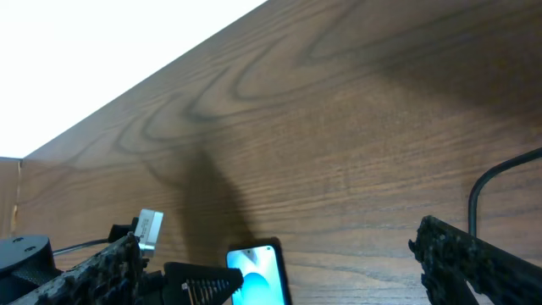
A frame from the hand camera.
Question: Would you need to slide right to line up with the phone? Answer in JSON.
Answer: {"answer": false}

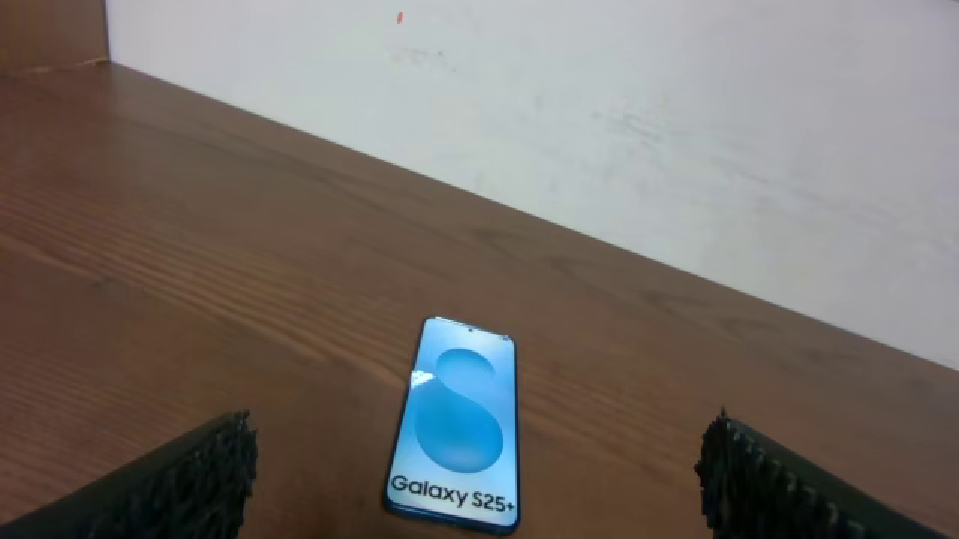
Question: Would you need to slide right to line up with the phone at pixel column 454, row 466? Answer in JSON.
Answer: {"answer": false}

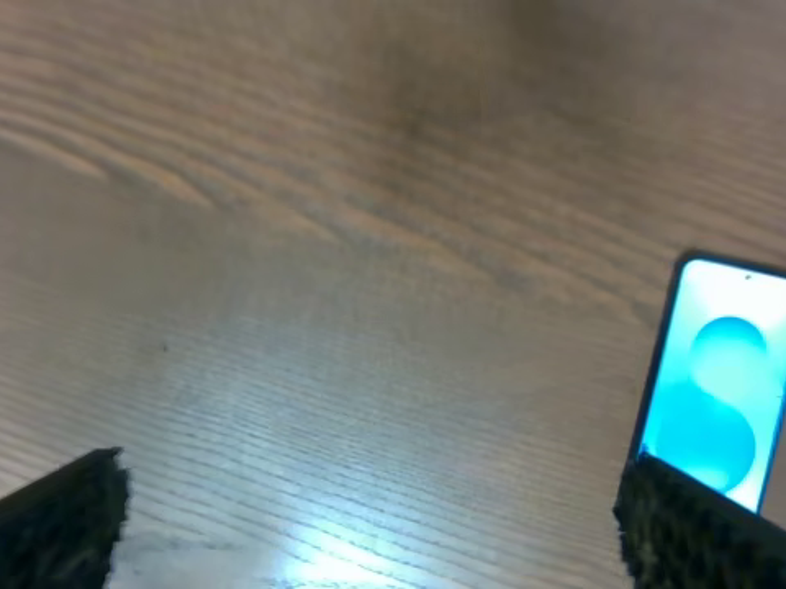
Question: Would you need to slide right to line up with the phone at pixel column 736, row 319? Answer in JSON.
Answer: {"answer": true}

